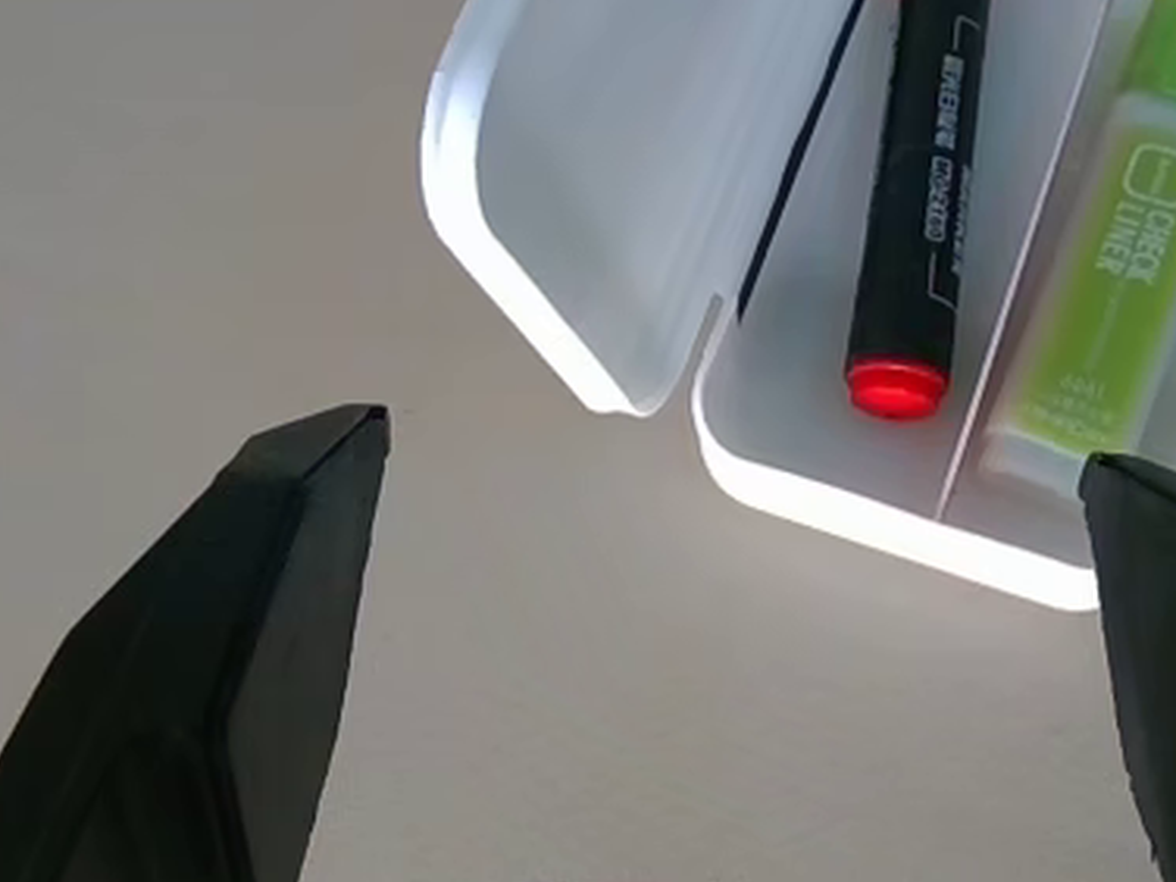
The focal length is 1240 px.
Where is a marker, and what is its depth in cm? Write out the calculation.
Location: (924, 142)
Edges: (884, 129), (974, 139)
Apparent size = sqrt((974 - 884)^2 + (139 - 129)^2) = 91 px
True size ≈ 1.7 cm
Depth = focal length * true size / apparent size = 1240 * 1.7 / 91 = 23.2 cm
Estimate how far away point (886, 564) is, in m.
0.217
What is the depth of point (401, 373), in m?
0.248
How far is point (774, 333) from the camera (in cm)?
22.9
